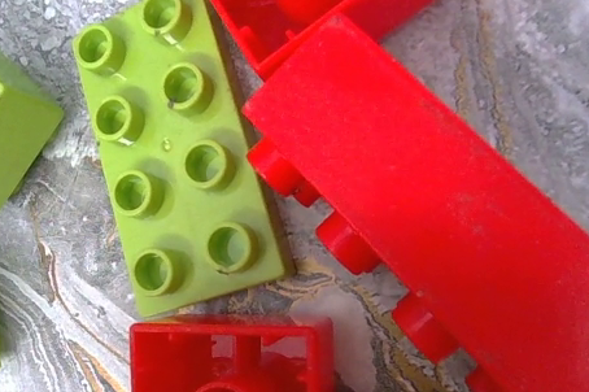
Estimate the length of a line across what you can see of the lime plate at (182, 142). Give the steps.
True span ≈ 6.3 cm
Edges: (127, 9), (217, 296)
Apparent span = √((217 - 127)² + (296 - 9)²) = 301 px
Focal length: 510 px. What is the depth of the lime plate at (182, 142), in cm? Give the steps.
Distance = focal length × true span / apparent span = 510 × 6.3 / 301 = 10.7 cm
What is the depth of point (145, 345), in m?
0.085
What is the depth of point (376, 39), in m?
0.092
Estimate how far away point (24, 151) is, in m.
0.115
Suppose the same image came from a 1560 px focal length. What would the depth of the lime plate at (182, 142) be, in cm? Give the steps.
Distance = focal length × true span / apparent span = 1560 × 6.3 / 301 = 32.7 cm
